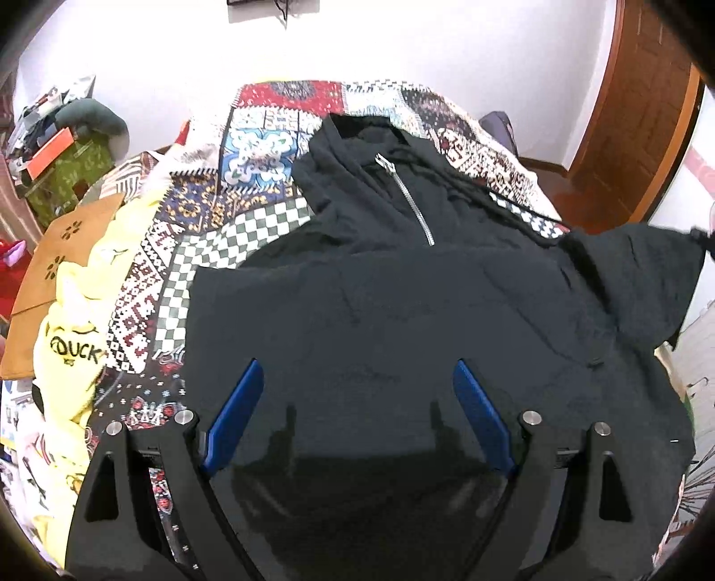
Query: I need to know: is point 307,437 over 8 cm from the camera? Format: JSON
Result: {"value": true}
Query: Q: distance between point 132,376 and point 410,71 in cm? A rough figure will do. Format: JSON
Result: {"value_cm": 154}
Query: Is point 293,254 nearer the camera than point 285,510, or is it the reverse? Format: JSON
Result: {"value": "point 285,510"}
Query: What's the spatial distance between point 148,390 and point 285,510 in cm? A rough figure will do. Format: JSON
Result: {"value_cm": 17}
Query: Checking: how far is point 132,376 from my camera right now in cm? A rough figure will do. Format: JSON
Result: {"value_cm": 21}
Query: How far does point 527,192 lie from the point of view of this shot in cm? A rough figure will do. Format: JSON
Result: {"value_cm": 48}
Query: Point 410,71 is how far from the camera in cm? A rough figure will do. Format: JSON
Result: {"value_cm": 106}
